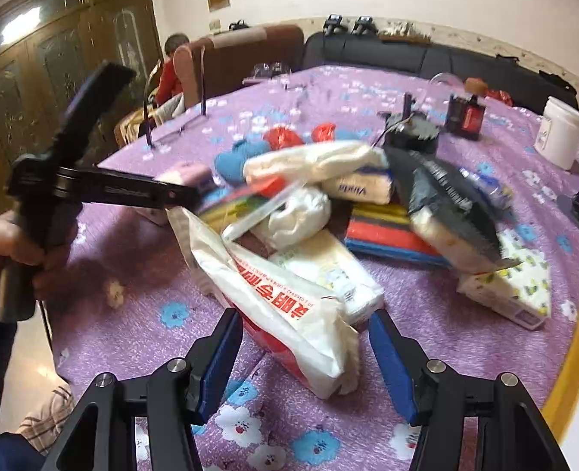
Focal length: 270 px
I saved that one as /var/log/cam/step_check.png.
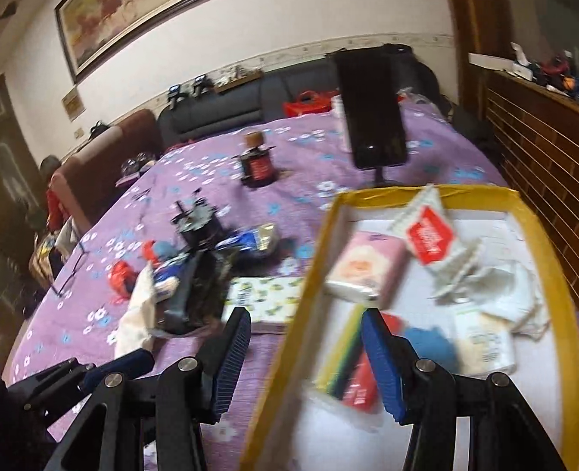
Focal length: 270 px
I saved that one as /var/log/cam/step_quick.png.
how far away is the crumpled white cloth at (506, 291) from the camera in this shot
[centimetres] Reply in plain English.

It's about 15.1 centimetres away.

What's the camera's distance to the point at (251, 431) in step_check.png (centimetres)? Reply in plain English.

I'd say 10.7 centimetres.

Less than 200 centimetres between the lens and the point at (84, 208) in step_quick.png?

Yes.

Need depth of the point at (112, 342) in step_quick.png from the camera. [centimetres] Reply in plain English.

Close to 27.5 centimetres.

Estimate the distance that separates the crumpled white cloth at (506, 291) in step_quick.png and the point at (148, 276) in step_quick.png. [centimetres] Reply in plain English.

I'd say 35.8 centimetres.

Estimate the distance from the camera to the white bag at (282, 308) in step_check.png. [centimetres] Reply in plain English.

Maybe 11.5 centimetres.

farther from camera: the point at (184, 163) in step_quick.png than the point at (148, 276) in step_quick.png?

Yes.

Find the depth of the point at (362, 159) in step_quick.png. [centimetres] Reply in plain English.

That's 31.6 centimetres.

